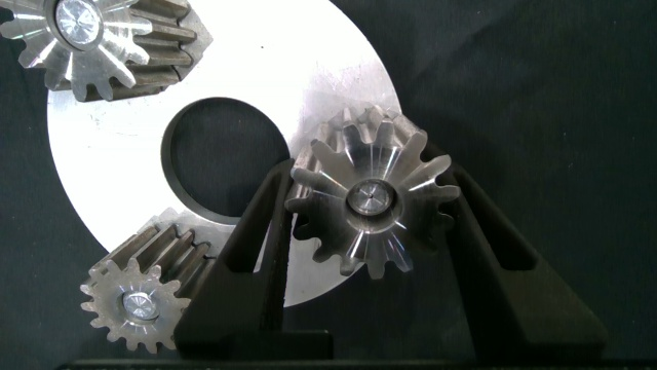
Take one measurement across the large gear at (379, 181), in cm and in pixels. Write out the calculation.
Physical size ≈ 4.6 cm
Edges: (321, 261), (418, 129)
Apparent size = √((418 − 321)² + (261 − 129)²) = 164 px
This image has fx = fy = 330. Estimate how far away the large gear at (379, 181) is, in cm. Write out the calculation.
Distance = focal length × physical size ÷ apparent size = 330 × 4.6 ÷ 164 = 9.3 cm
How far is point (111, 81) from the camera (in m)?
0.097
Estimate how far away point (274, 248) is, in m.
0.083
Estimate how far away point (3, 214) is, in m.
0.147
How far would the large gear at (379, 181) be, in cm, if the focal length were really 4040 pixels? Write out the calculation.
Distance = focal length × physical size ÷ apparent size = 4040 × 4.6 ÷ 164 = 113.3 cm
